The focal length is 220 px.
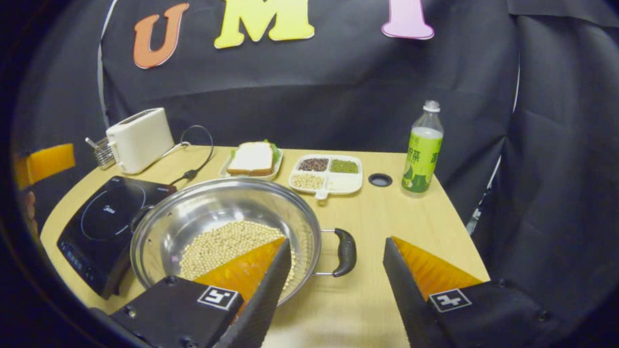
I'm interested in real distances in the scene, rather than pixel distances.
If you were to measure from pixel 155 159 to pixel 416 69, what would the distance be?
35.94 inches

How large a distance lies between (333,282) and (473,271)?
0.695 ft

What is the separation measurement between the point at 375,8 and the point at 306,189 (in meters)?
0.652

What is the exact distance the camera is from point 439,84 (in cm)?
56.4

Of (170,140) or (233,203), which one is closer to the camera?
(233,203)

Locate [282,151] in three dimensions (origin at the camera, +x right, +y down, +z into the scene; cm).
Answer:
(-7.8, -7.0, 61.3)

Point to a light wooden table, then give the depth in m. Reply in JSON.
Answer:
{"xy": [425, 227], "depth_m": 0.331}

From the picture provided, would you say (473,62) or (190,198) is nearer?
(190,198)

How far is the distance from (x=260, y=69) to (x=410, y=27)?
1.697ft

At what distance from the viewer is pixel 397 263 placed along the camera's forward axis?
11.0 cm

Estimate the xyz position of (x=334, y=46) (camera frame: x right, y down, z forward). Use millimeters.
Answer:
(64, -449, 569)

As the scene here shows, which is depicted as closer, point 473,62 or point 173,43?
point 473,62

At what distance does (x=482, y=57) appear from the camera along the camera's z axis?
1.501 ft

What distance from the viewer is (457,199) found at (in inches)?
30.05

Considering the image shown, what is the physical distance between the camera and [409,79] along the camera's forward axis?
0.580 metres

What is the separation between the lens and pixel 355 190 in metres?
0.430

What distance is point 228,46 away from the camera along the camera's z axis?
24.01 inches

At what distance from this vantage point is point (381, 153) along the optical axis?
580 millimetres
